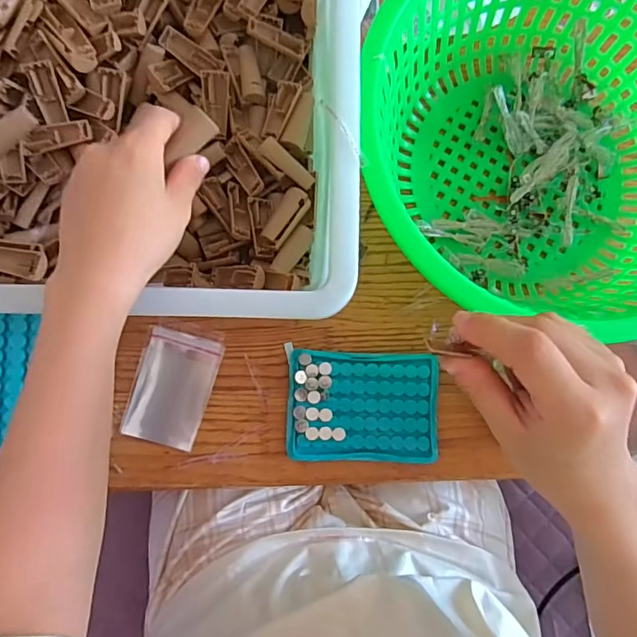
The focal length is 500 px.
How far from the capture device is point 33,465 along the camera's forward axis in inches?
10.68

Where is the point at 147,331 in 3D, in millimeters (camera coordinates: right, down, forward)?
(-150, 12, 449)

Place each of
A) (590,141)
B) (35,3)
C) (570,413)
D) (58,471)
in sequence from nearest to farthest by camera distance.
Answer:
(570,413) → (58,471) → (35,3) → (590,141)

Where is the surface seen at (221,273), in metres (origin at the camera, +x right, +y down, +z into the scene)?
(-0.078, -0.036, 0.415)

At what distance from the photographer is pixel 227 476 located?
0.43m

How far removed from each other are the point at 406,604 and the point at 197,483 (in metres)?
0.20

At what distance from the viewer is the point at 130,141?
29.6 centimetres

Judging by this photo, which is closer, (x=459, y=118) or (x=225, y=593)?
(x=225, y=593)

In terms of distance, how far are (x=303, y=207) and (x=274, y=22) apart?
16.5 centimetres

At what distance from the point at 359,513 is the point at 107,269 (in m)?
0.32

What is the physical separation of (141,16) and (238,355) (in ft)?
0.92

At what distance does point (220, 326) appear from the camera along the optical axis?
0.45 metres

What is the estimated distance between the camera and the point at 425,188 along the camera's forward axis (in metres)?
0.47

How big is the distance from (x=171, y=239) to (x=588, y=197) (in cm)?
38.6

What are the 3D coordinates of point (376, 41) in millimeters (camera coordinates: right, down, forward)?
(43, -203, 370)

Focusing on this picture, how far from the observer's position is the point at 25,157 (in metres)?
0.40

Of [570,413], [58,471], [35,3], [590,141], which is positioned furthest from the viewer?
[590,141]

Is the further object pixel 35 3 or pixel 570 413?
pixel 35 3

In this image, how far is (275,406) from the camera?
1.453 feet

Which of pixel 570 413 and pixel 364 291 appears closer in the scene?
pixel 570 413

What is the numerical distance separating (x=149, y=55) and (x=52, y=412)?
29.2 centimetres

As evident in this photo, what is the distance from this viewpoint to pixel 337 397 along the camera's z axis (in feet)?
1.42

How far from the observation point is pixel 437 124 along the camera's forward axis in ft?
1.57
